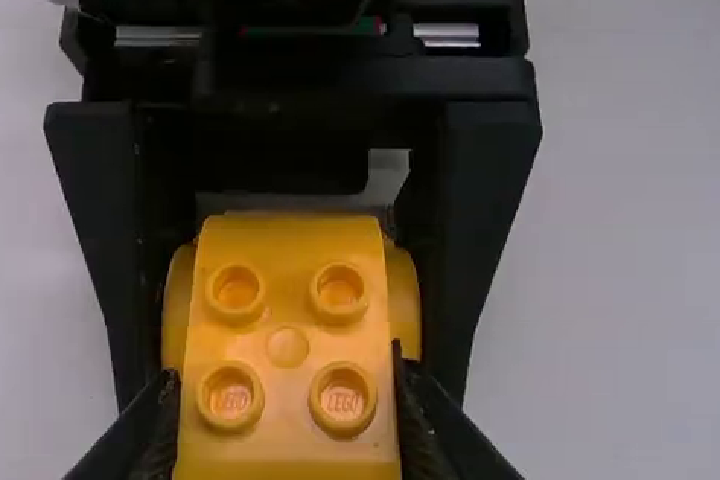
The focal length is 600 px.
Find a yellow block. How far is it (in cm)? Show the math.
Location: (277, 334)
Edge pixels: (183, 377), (391, 377)
Size in the image = 391 - 183 = 208 px
True size ~ 3.1 cm
Depth = focal length * true size / size in the image = 600 * 3.1 / 208 = 8.9 cm
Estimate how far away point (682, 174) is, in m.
0.195
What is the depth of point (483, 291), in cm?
11.5
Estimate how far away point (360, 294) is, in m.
0.095
